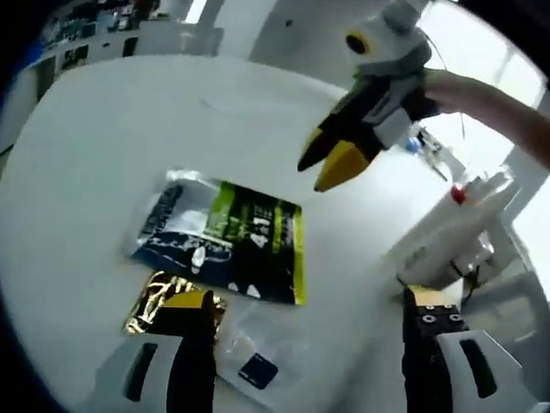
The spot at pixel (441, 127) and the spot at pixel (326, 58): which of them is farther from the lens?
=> The spot at pixel (326, 58)
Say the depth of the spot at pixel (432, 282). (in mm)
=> 152 mm
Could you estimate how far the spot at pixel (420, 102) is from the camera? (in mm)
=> 131 mm
